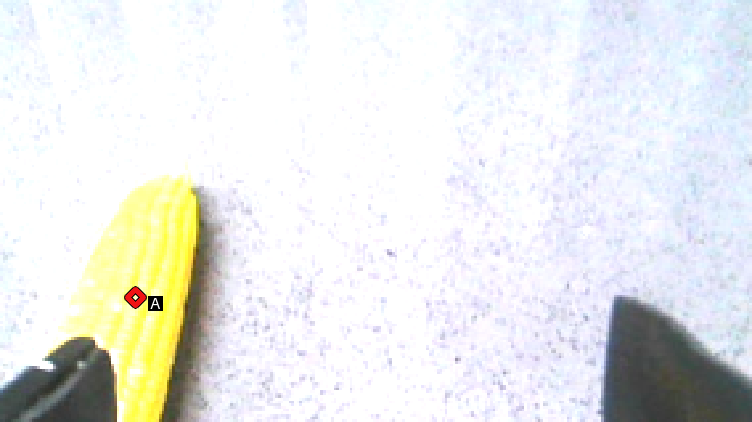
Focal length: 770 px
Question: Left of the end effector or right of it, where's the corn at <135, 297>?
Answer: left

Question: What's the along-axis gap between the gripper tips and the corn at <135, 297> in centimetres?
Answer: 18.0 cm

